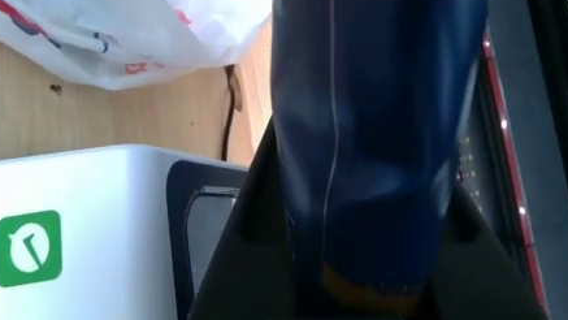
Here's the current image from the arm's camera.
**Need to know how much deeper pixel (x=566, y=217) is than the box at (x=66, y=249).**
217.7 cm

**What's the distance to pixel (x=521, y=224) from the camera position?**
205.4 cm

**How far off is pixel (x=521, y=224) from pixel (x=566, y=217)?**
46.6 cm

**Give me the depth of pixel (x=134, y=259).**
12.1 cm

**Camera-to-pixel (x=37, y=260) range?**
12.0 cm

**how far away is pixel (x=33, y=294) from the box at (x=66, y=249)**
1.4 cm

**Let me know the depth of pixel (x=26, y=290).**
11.8 cm

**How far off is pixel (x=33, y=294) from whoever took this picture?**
11.8 cm

